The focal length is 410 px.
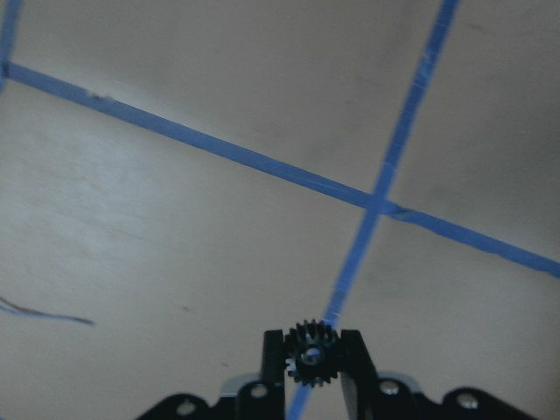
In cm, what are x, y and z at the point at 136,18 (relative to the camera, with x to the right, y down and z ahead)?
(-8.8, -11.6, 24.6)

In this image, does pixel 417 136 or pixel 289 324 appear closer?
pixel 417 136

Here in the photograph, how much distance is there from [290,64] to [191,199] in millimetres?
105

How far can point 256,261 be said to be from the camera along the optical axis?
0.271 metres

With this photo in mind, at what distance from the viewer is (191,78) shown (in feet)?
0.825

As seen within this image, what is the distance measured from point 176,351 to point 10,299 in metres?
0.118

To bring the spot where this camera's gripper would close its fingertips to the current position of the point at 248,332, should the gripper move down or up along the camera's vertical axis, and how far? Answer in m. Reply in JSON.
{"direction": "down", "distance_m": 0.027}

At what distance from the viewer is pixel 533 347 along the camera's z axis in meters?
0.280

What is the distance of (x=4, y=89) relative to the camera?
25.3 centimetres

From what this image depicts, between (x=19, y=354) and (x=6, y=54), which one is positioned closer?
(x=6, y=54)

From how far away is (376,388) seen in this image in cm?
11.2

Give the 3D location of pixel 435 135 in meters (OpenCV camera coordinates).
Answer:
(0.097, -0.047, 0.256)

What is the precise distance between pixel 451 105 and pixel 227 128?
14.0cm

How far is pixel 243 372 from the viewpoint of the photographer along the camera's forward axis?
28.4 centimetres

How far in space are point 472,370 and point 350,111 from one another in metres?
0.197

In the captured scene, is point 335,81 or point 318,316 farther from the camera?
point 318,316

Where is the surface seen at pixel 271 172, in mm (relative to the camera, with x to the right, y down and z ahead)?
(-6, -24, 261)

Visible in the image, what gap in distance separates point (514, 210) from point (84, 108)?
0.283m

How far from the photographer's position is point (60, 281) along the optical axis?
27.4 centimetres

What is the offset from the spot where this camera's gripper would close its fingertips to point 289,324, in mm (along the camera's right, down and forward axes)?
(-7, 20, 118)

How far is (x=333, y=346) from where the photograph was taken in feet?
0.468

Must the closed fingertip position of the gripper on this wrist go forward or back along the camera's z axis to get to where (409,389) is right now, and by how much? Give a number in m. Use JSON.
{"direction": "back", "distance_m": 0.050}

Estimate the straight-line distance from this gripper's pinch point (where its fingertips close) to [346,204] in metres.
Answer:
0.124

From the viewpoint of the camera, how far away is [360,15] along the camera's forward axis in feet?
0.803

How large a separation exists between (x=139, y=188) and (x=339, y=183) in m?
0.129
